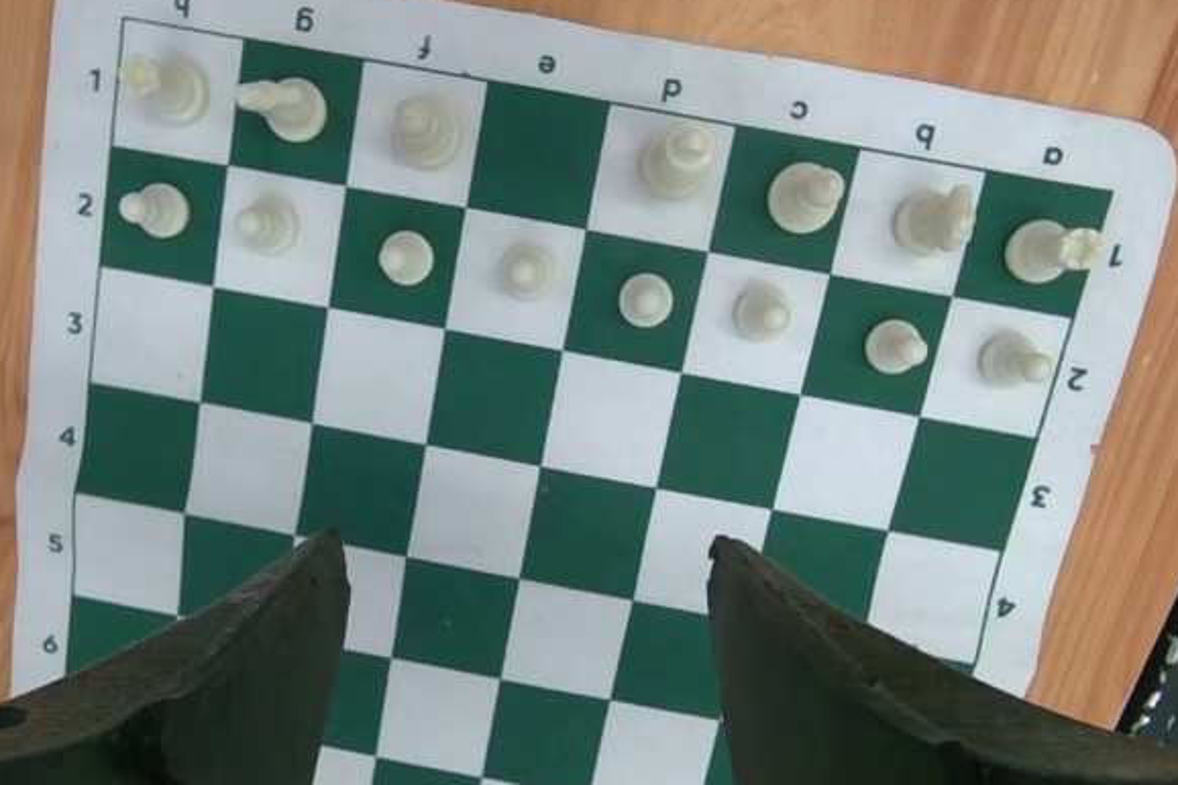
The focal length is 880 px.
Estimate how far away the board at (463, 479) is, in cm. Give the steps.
True span ≈ 33.3 cm
Edges: (29, 405), (1054, 580)
Span in pixels = √((1054 - 29)² + (580 - 405)²) = 1040 px
Distance = focal length · true span / span in pixels = 880 · 33.3 / 1040 = 28.2 cm
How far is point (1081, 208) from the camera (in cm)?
25.5
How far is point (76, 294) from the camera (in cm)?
27.8
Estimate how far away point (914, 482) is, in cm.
27.3
